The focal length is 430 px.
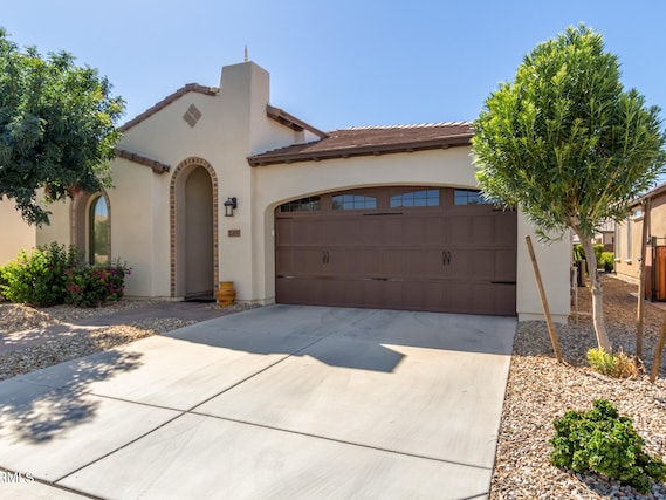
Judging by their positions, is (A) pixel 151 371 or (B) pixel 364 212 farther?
(B) pixel 364 212

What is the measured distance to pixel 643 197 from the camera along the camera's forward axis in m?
5.34

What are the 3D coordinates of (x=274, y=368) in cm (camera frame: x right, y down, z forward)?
(-74, 148, 534)

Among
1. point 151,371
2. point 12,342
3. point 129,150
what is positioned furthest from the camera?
point 129,150

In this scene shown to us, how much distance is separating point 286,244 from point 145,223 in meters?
3.77

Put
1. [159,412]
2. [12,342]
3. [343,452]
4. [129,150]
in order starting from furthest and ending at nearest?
[129,150] → [12,342] → [159,412] → [343,452]

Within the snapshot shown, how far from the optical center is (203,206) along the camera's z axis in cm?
1243

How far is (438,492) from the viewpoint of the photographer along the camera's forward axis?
2757 millimetres

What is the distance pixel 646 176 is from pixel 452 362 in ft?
10.1

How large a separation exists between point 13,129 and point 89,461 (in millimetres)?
6560

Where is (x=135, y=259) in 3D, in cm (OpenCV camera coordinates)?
(-523, 25, 1121)

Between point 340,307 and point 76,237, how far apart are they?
7708 millimetres

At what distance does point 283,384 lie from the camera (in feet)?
15.6

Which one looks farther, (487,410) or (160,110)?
(160,110)

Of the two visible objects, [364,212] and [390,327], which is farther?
[364,212]

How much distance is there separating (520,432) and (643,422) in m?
1.10

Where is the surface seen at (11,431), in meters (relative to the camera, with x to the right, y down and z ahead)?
(-2.76, 1.55, 3.62)

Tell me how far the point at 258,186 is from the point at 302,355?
5.67m

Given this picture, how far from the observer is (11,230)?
13.5m

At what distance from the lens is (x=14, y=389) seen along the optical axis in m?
4.64

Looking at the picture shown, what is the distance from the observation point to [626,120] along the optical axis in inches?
175

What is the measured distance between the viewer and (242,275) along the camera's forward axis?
34.3 ft

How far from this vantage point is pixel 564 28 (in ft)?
16.1
